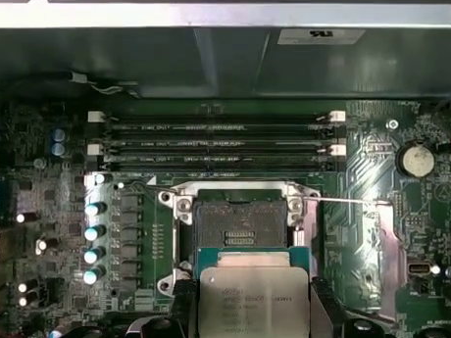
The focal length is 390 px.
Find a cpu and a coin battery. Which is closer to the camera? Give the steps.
Cpu: pixel (252, 309), depth ≈ 15.0 cm
Coin battery: pixel (417, 160), depth ≈ 24.5 cm
Comparison: 15.0 < 24.5
Closer to the camera: cpu
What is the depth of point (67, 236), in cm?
24.6
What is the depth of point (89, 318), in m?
0.242
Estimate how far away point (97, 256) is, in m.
0.240
